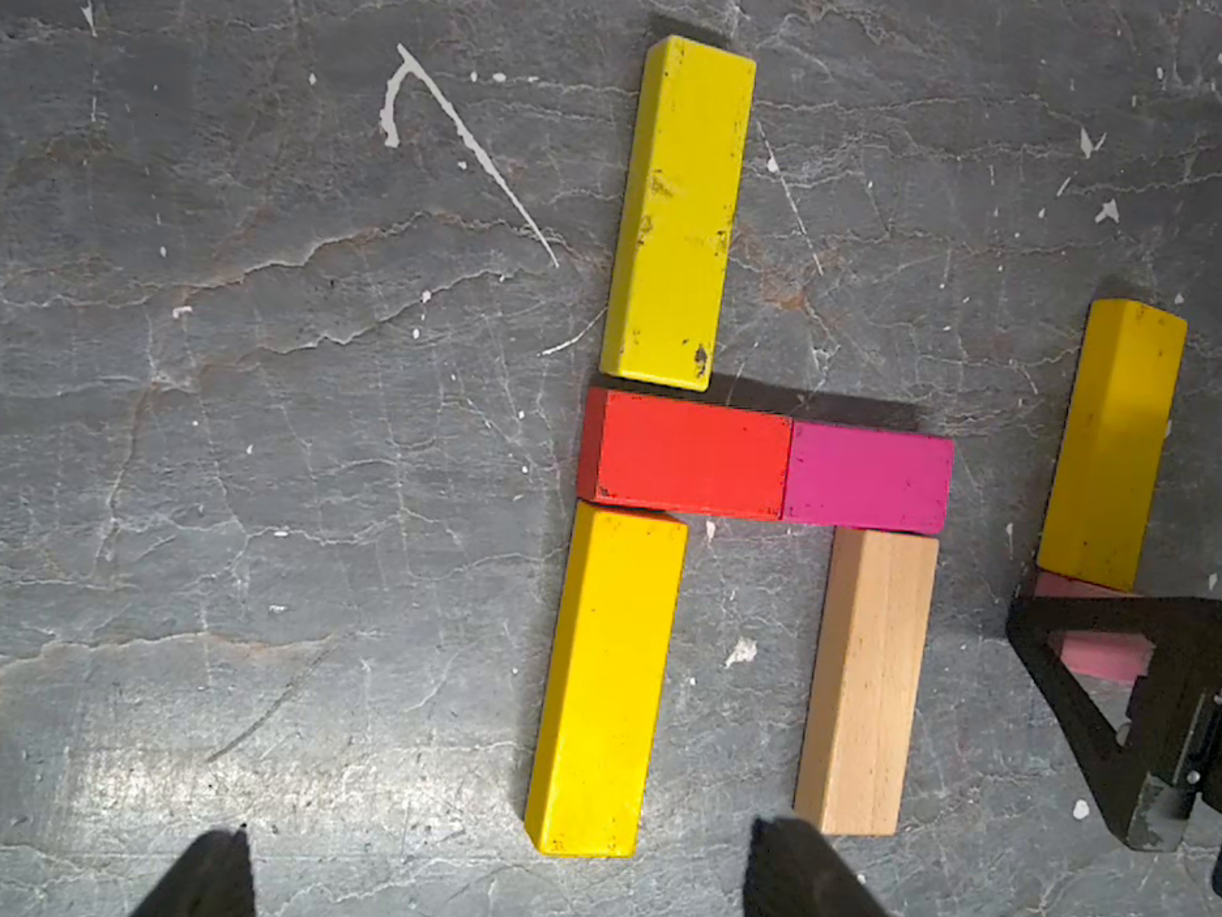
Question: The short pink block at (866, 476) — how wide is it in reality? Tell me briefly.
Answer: Somewhere near 3 cm.

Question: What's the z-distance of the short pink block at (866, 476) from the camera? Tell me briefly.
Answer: 26 cm or so.

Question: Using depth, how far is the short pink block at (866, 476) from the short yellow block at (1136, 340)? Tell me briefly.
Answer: I get 12 cm.

